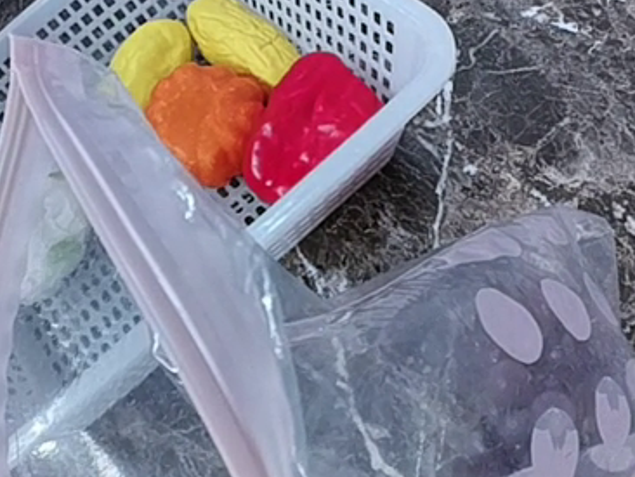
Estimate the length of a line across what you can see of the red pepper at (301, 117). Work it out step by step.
True size ≈ 8.2 cm
Edges: (243, 170), (352, 73)
Apparent size = √((352 - 243)² + (170 - 73)²) = 146 px
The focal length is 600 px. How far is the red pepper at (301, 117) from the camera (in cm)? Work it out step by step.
Distance from the camera = focal length × true size / apparent size = 600 × 8.2 / 146 = 33.7 cm
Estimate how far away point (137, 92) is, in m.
0.387
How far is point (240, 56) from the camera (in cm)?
37.9
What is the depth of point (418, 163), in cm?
36.5
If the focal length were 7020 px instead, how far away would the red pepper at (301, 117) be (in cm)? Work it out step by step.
Distance from the camera = focal length × true size / apparent size = 7020 × 8.2 / 146 = 394.3 cm
